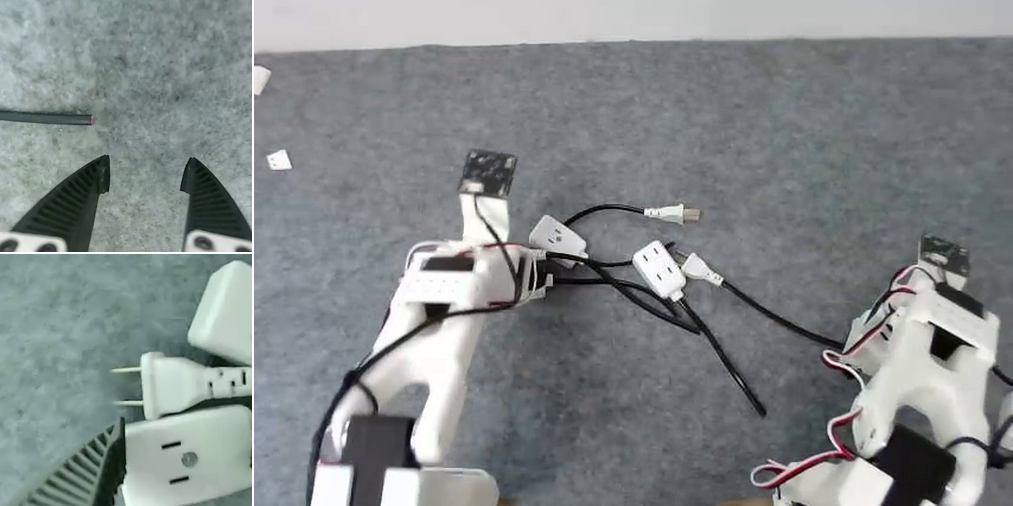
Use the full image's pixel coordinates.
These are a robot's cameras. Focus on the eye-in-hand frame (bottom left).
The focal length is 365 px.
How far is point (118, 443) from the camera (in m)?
0.11
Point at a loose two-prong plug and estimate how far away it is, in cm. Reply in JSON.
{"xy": [176, 384], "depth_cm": 12.6}
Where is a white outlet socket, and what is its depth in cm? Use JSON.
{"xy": [184, 469], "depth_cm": 12.3}
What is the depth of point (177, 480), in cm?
12.3
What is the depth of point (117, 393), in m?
0.14
